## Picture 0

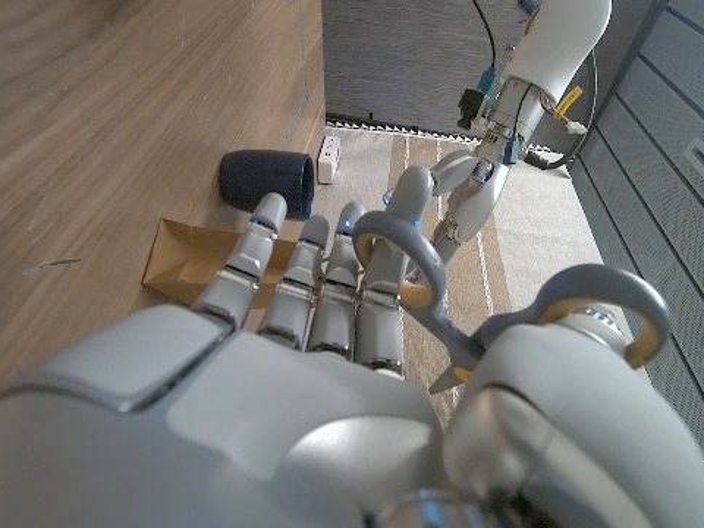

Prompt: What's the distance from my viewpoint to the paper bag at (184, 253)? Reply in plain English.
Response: From the lens, the paper bag at (184, 253) is about 13.1 inches away.

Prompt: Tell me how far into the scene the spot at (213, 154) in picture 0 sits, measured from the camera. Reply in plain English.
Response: The distance from the camera to the spot at (213, 154) in picture 0 is 16.1 inches.

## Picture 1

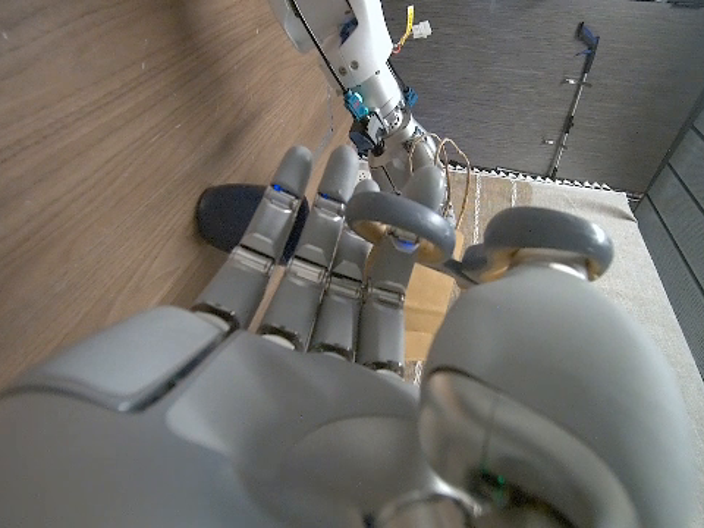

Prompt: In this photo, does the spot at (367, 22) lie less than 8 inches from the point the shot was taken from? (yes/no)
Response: no

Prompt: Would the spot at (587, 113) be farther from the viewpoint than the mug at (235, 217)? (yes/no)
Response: yes

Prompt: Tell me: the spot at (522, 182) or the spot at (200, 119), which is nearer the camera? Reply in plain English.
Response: Between the spot at (522, 182) and the spot at (200, 119), the lens is nearest to the spot at (200, 119).

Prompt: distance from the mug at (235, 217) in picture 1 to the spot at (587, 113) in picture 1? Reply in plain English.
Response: The real-world distance between the mug at (235, 217) in picture 1 and the spot at (587, 113) in picture 1 is approximately 84.4 inches.

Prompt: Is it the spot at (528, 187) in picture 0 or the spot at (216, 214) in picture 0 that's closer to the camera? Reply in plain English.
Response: In the depth comparison of the spot at (528, 187) in picture 0 and the spot at (216, 214) in picture 0, the closer one is the spot at (216, 214) in picture 0.

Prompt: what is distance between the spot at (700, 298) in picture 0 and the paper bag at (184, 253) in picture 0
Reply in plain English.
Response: The segment joining the spot at (700, 298) in picture 0 and the paper bag at (184, 253) in picture 0 has a length of 72.2 inches.

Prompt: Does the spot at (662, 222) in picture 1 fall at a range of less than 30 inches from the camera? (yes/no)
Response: no

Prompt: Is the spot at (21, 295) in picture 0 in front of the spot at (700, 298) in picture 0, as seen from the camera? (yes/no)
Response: yes

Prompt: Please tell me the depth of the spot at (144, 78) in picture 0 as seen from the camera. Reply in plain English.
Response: The spot at (144, 78) in picture 0 lies at roughly 11.4 inches from the camera.

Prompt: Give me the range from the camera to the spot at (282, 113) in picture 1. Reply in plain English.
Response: From the lens, the spot at (282, 113) in picture 1 is about 21.0 inches away.

